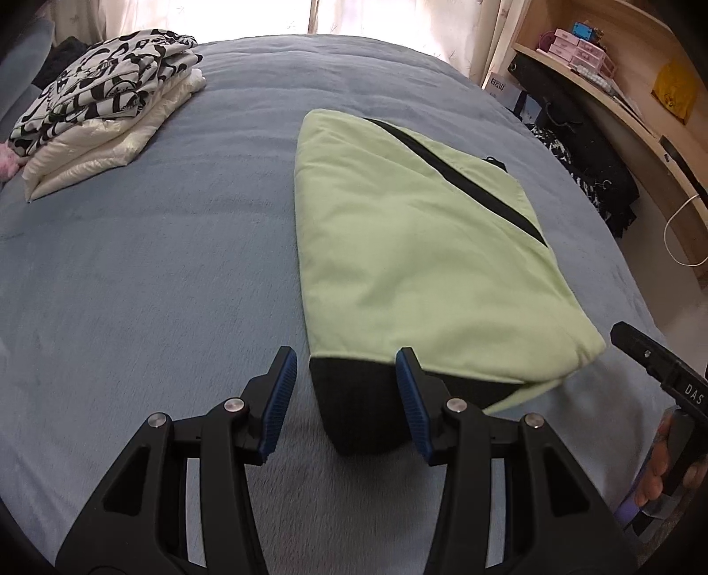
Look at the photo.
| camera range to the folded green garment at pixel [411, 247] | 20.3 cm. |
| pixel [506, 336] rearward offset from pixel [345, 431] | 3.2 cm. |
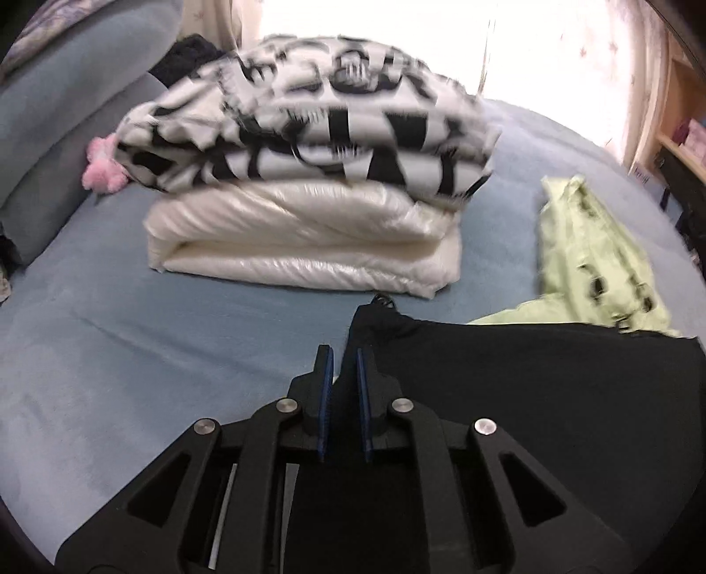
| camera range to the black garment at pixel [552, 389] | 15.8 cm. |
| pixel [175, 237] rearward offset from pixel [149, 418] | 5.9 cm. |
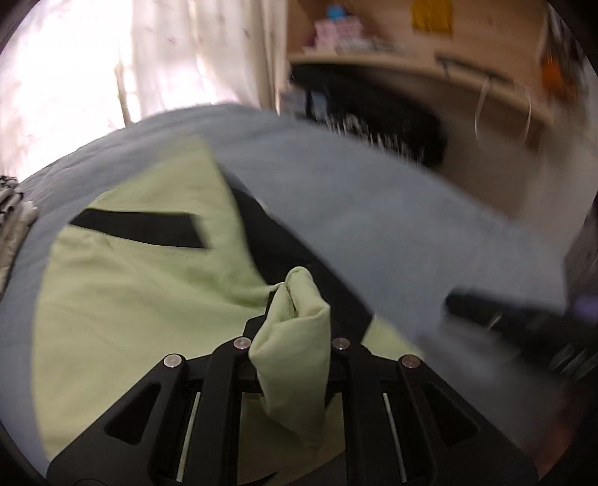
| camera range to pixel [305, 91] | 117.0 cm. |
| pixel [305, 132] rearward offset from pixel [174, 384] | 51.6 cm. |
